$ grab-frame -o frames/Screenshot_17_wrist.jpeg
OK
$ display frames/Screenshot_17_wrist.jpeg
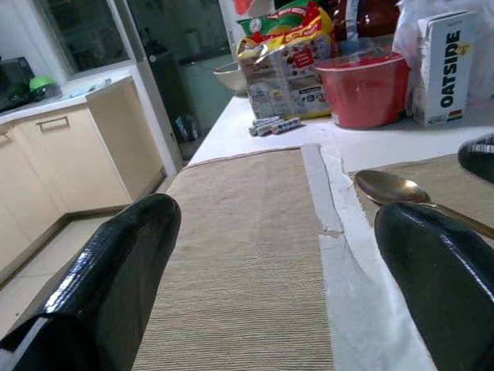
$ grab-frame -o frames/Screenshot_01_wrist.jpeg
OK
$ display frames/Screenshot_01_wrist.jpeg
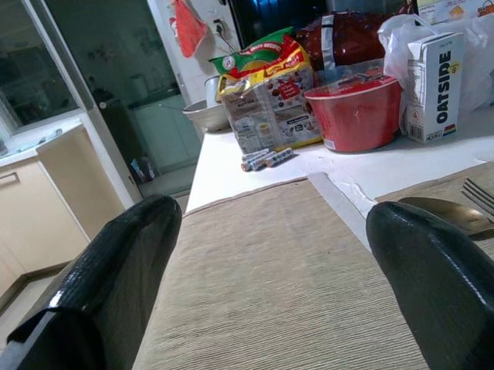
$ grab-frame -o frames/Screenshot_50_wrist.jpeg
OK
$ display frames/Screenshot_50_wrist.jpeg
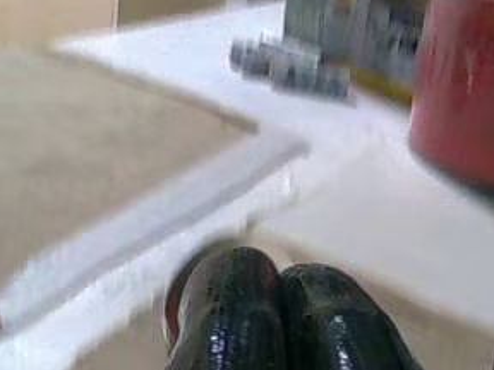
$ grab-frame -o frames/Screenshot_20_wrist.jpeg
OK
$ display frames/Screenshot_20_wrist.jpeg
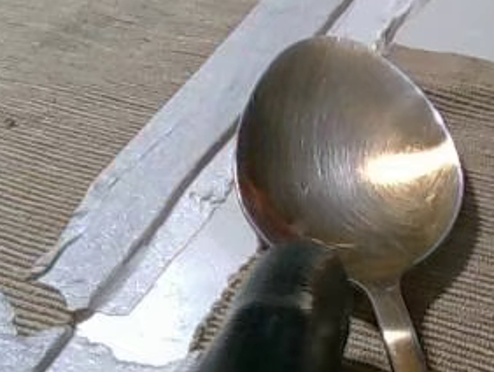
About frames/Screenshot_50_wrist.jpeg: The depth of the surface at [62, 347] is 7 in.
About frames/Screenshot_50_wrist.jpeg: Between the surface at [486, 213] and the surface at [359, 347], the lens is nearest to the surface at [359, 347].
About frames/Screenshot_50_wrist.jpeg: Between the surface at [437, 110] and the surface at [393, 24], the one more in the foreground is the surface at [437, 110].
